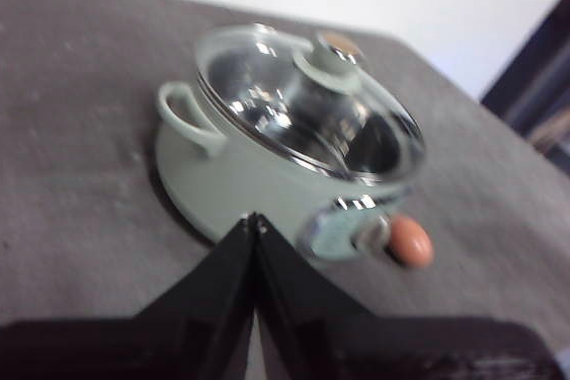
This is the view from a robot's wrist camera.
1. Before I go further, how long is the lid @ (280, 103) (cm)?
23.8 cm
